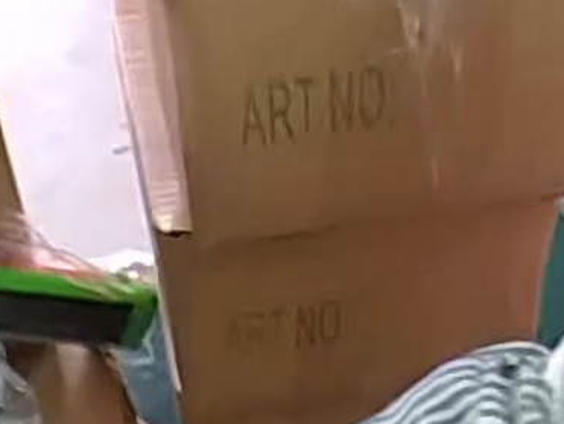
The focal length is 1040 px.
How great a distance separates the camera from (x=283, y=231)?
1.389 feet

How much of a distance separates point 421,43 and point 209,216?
107 millimetres

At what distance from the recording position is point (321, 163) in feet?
1.30

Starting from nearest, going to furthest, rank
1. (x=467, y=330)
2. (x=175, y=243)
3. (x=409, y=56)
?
(x=409, y=56) < (x=175, y=243) < (x=467, y=330)

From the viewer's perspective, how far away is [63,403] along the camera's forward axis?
0.59 metres

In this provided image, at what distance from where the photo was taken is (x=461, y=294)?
18.43 inches

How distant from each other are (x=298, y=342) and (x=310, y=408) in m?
0.05

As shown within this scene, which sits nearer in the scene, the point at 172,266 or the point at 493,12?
the point at 493,12

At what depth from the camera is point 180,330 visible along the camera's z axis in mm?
469

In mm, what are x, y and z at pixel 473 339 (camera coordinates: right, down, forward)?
(88, 59, 491)

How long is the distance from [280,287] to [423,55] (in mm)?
126

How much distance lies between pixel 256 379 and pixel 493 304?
0.373 ft

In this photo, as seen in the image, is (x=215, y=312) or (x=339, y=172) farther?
(x=215, y=312)

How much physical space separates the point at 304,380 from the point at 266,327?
42 mm

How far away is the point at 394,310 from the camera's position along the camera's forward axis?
0.47 meters

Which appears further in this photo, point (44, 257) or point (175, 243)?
point (44, 257)

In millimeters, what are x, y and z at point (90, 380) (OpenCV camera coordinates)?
(-114, 100, 616)

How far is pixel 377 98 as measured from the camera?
39.0 cm

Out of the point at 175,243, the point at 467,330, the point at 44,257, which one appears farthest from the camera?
the point at 44,257

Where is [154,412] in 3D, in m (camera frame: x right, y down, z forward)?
(-0.083, 0.130, 0.676)

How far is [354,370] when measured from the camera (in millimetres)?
498

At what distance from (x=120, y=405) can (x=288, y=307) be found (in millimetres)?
190

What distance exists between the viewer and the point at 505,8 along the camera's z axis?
380 millimetres
